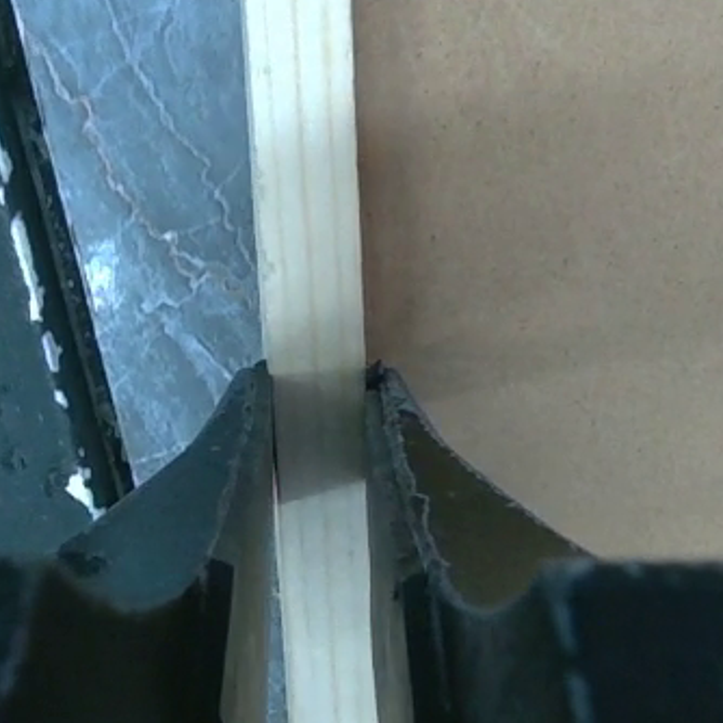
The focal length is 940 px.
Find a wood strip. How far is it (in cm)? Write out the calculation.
Location: (295, 111)
Endpoints: (261, 281), (360, 274)
Apparent size = √((360 − 261)² + (281 − 274)²) = 99 px
Actual size ≈ 1.5 cm
Depth = focal length × actual size / apparent size = 940 × 1.5 / 99 = 14.2 cm
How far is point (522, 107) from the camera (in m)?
0.157
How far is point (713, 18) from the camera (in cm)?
15.7
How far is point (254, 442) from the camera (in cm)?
11.0
